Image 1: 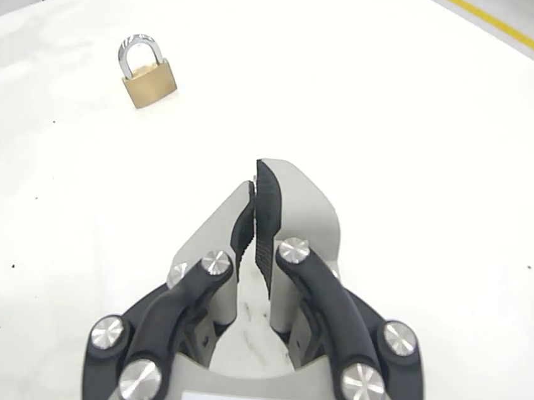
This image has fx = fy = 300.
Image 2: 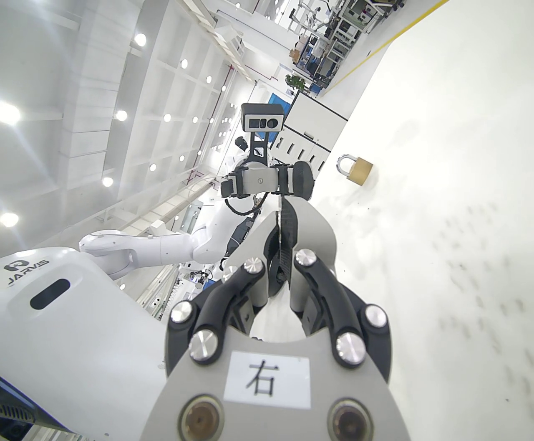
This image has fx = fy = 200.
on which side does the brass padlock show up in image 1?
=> left
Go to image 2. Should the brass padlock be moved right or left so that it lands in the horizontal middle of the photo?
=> left
